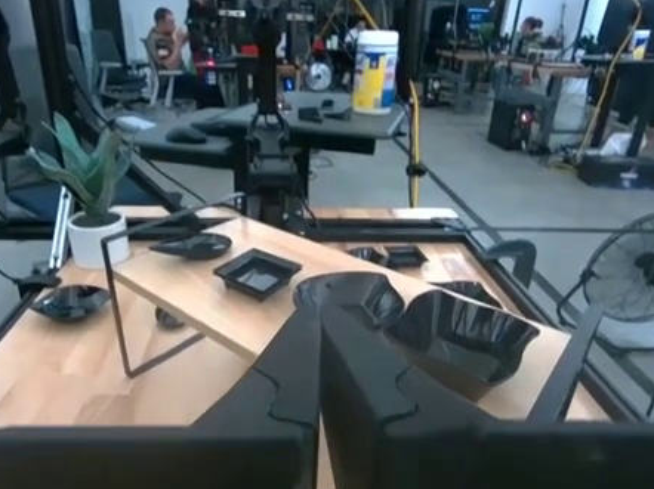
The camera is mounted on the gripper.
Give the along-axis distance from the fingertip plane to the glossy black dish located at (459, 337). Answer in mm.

224

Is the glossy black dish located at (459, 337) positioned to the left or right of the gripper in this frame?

right

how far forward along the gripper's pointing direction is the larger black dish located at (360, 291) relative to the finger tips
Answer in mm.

268

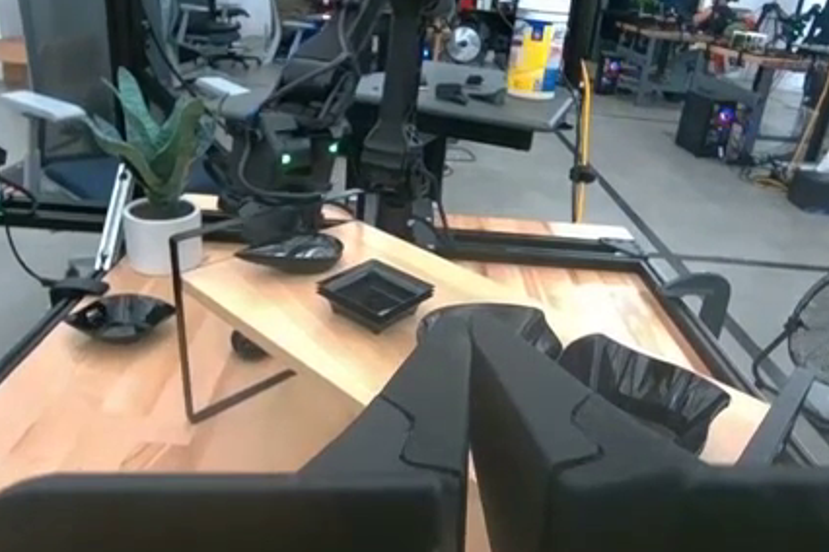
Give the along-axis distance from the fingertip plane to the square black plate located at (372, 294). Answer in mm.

316

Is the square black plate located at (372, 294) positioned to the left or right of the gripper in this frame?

left

